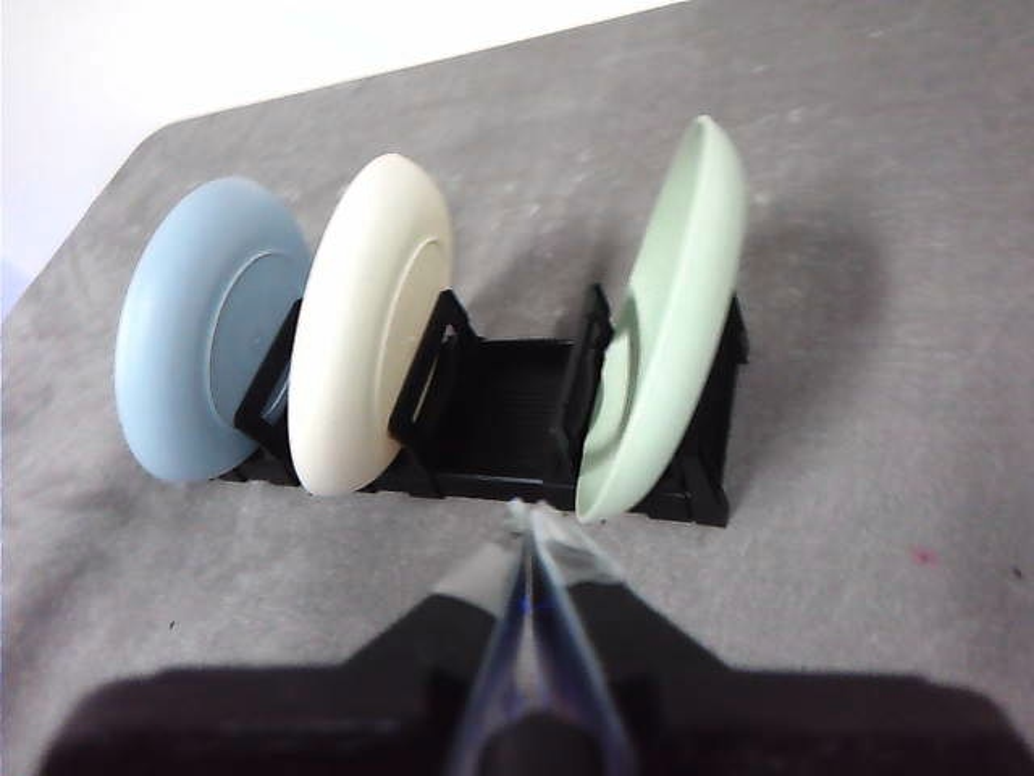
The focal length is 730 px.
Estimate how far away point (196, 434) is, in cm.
42.4
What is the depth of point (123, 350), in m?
0.379
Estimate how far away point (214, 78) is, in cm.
90.6
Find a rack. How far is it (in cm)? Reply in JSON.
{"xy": [501, 411], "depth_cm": 48.4}
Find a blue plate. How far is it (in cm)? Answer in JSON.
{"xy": [202, 330], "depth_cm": 41.2}
